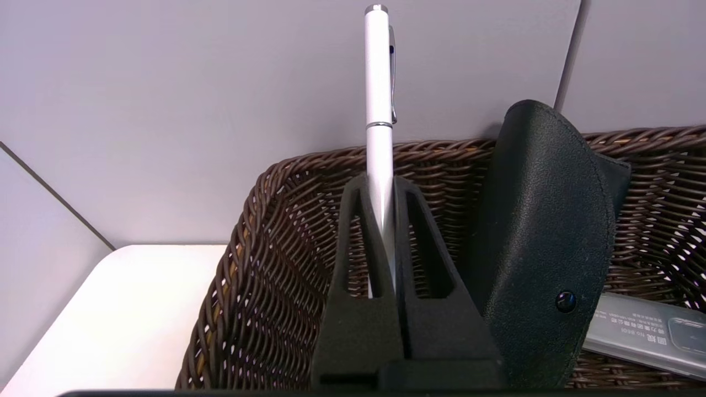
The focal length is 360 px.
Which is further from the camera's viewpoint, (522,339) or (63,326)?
(63,326)

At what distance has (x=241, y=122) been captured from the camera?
233mm

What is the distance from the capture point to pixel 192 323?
283 millimetres

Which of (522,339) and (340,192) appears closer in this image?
(522,339)

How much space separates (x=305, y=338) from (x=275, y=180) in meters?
0.102

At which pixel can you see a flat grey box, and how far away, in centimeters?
[646, 330], 19.8 centimeters

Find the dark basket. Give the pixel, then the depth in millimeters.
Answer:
(265,231), 208 millimeters

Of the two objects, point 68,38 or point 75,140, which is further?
point 75,140

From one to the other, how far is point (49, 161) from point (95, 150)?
51 millimetres

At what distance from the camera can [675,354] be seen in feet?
0.620

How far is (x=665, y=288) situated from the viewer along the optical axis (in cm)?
22.6

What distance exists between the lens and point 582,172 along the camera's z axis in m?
0.168

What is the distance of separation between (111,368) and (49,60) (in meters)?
0.221

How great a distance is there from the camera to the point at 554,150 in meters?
0.170

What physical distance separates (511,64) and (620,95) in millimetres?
62

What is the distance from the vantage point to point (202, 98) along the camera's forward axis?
0.223 meters

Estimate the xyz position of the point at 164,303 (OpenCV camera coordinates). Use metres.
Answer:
(-0.158, 0.092, 0.302)

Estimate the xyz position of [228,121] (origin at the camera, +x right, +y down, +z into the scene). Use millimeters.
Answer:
(-79, -49, 233)

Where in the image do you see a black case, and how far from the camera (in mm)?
(544, 236), 167 mm

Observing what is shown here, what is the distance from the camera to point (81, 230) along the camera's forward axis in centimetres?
34.5
